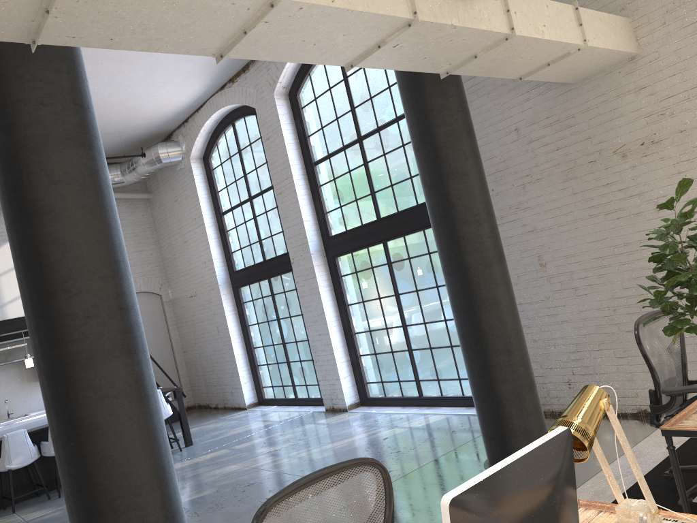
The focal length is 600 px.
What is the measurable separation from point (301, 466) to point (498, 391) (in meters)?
2.56

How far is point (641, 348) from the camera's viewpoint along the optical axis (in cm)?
359

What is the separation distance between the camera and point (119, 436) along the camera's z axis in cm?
285

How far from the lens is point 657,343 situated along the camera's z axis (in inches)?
149

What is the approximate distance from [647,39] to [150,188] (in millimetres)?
10300

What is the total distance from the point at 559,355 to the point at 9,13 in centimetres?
522

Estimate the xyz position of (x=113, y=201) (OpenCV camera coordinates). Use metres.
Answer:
(-1.22, -0.36, 3.13)

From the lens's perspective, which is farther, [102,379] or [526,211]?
[526,211]

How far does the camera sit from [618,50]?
4.65m

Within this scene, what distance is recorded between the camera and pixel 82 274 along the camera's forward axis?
113 inches

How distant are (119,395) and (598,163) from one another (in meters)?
4.35

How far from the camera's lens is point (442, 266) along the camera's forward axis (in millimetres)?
5014

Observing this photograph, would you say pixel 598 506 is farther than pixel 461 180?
No

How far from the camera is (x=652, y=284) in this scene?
5.09 m

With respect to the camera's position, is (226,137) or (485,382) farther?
(226,137)

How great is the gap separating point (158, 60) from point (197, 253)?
4.07m

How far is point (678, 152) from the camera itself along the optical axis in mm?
4776

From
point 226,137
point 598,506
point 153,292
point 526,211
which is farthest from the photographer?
point 153,292

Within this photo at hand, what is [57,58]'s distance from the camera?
2.98 meters

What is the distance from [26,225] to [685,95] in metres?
4.65

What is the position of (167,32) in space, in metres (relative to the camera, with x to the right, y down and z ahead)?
(-0.82, -1.08, 2.73)

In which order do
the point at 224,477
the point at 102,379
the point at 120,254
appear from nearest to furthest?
the point at 102,379
the point at 120,254
the point at 224,477

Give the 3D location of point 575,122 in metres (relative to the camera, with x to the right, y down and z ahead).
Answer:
(2.02, -1.32, 5.38)
